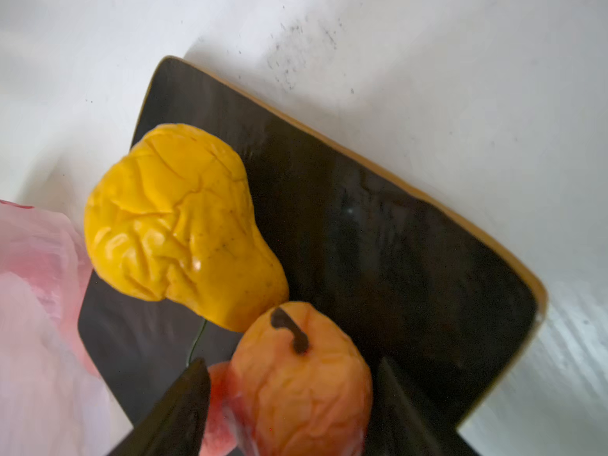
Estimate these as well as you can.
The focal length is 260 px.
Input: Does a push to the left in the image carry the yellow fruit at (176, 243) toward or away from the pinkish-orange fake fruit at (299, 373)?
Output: away from
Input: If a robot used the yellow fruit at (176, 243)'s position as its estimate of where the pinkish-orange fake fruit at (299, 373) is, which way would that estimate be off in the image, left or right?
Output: left
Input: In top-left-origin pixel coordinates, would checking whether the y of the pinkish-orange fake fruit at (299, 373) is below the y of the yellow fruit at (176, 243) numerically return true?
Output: no
